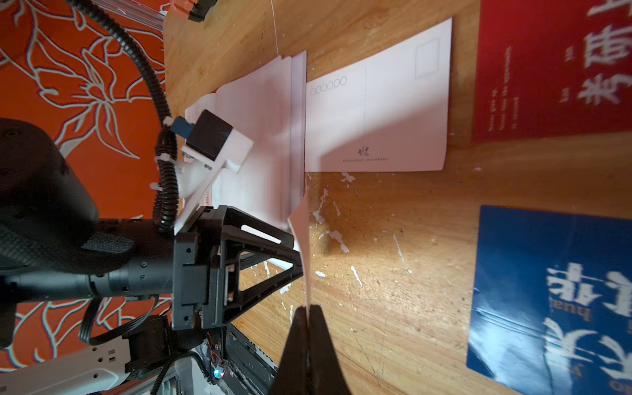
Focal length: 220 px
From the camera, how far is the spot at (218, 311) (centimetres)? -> 15.9
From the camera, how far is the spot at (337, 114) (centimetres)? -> 21.9
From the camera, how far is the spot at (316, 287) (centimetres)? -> 24.7
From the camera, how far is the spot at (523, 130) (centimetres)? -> 12.6
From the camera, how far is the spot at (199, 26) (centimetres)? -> 46.4
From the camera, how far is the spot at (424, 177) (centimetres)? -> 16.4
